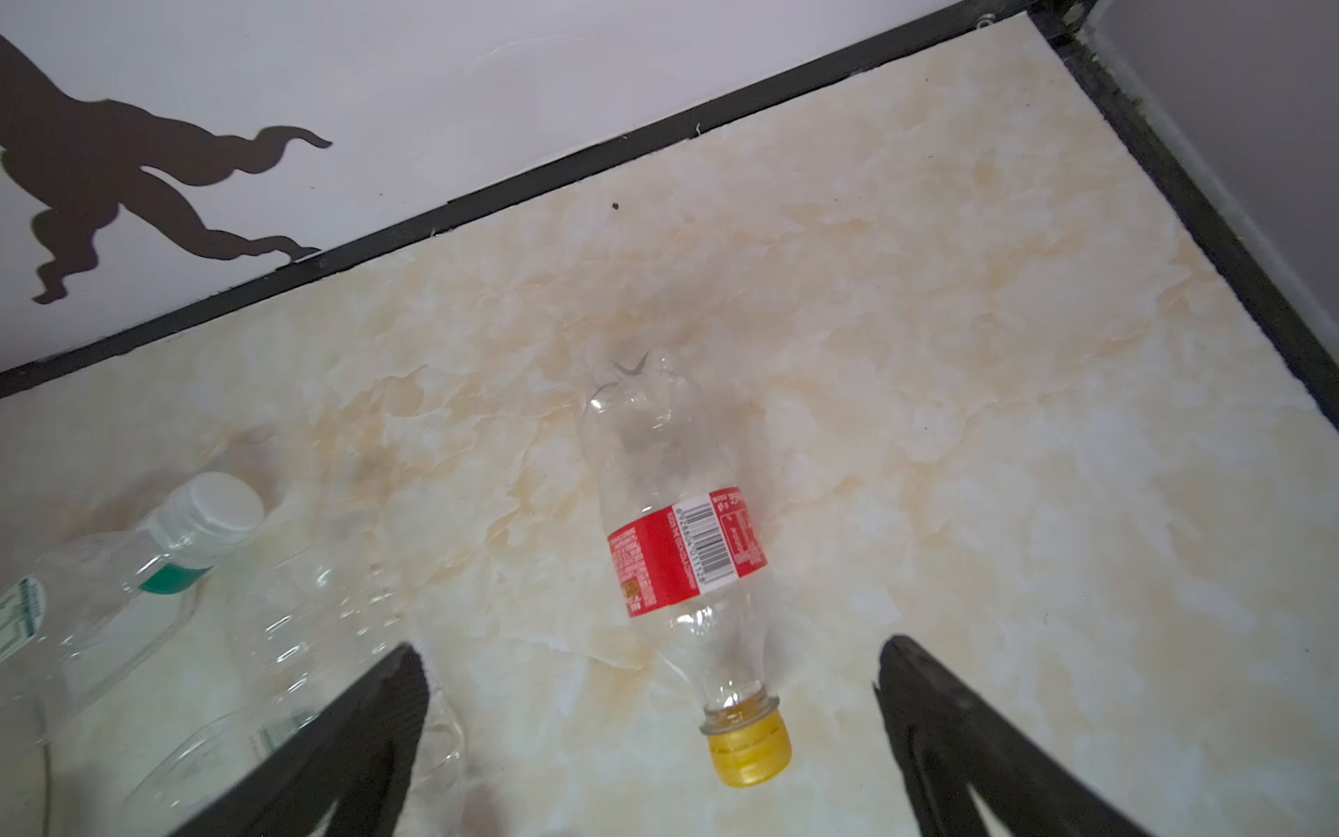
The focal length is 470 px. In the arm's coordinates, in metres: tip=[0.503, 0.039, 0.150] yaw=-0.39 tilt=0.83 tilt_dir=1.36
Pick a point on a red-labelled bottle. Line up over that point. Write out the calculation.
Red-labelled bottle: at (681, 559)
Spot straight below the gripper: (691, 624)
Offset right in the image ~ -0.002 m
Offset up in the image ~ 0.022 m
Image right, in the arm's axes = (cos(yaw), sin(yaw)) = (cos(-0.39), sin(-0.39)) = (0.925, -0.380)
Image up, in the arm's axes = (-sin(yaw), cos(yaw)) = (0.380, 0.925)
Move = offset right * image right + offset up * image up = -0.002 * (0.925, -0.380) + 0.022 * (0.380, 0.925) = (0.007, 0.021) m
New position = tip + move = (0.503, 0.039) + (0.007, 0.021) = (0.510, 0.060) m
Distance to move = sqrt(0.007**2 + 0.021**2) = 0.022 m
Lined up to begin with (within 0.02 m)? 0.022 >= 0.02, so no
